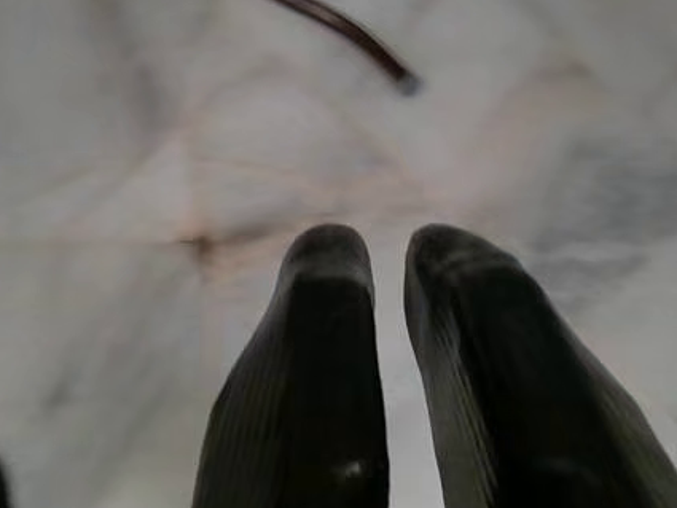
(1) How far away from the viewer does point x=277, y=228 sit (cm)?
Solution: 71
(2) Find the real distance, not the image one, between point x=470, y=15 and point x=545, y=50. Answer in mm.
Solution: 104
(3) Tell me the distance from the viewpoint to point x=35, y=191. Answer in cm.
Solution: 75
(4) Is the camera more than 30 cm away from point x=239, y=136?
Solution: yep
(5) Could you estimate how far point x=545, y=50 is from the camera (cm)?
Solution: 81
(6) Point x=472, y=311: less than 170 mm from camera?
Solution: yep
